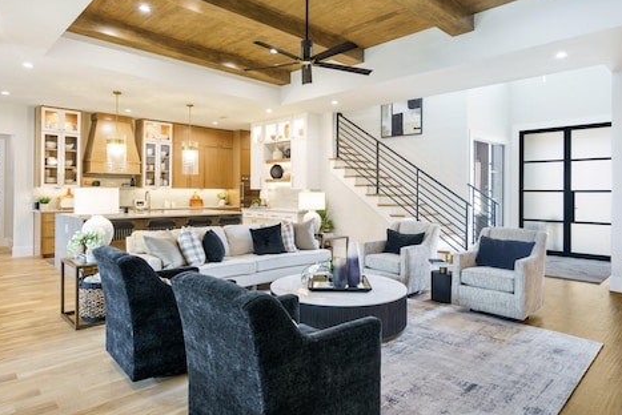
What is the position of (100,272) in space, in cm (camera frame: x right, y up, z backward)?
(-160, -49, -324)

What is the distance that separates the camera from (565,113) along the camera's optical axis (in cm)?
816

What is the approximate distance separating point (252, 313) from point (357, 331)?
65cm

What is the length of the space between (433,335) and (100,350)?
288 centimetres

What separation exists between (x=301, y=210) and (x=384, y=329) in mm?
4498

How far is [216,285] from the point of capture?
6.42ft

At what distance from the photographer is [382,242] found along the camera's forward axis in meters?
5.65

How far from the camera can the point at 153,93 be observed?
6.80 metres

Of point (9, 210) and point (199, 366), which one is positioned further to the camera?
point (9, 210)

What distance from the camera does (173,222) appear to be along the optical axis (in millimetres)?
7145

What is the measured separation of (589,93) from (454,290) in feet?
18.7

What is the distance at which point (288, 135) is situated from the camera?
8693 mm

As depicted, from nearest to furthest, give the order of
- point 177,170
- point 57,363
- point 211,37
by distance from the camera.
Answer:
1. point 57,363
2. point 211,37
3. point 177,170

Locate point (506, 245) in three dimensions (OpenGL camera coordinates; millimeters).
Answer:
(2149, -413, -4653)

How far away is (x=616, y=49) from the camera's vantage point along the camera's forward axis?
14.7 ft

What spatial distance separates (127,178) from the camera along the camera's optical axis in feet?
31.6

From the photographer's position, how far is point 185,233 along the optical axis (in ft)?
15.8

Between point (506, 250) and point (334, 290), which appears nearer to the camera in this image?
point (334, 290)

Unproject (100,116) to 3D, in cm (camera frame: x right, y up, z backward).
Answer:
(-439, 191, -871)

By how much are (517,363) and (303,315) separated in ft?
5.61

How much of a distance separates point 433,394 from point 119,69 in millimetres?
5299

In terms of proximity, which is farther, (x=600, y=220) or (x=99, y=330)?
(x=600, y=220)

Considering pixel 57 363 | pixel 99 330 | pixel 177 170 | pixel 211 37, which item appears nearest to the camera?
pixel 57 363
